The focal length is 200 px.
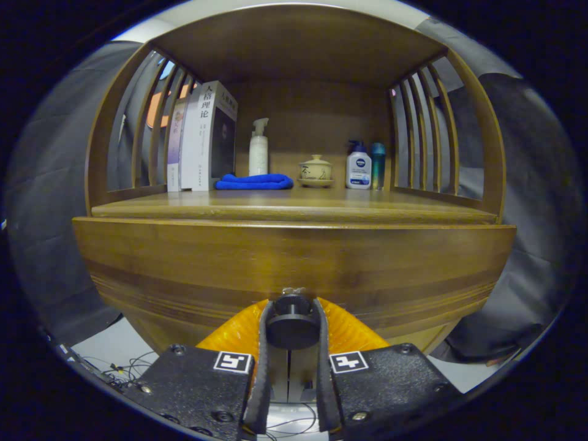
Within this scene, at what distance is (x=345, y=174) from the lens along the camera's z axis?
48.3 centimetres

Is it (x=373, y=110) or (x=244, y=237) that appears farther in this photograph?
(x=373, y=110)

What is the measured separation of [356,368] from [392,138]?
0.57m

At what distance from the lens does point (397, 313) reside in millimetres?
159

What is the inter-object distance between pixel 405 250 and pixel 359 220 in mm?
49

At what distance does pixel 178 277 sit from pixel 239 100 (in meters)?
0.53

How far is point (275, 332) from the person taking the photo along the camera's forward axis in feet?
0.33

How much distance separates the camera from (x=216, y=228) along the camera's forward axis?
0.14m

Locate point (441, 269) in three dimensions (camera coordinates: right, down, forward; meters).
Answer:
(0.141, 0.052, 0.148)

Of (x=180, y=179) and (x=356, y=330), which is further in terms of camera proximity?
(x=180, y=179)

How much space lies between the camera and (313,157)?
44.2cm

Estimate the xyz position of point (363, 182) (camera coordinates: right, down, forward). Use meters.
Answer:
(0.169, -0.109, 0.463)

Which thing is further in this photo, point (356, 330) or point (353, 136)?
point (353, 136)

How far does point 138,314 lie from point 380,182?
1.896ft

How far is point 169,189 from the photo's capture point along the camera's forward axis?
0.35 meters

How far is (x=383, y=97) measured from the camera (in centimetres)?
43.2

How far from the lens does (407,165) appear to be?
0.42 metres
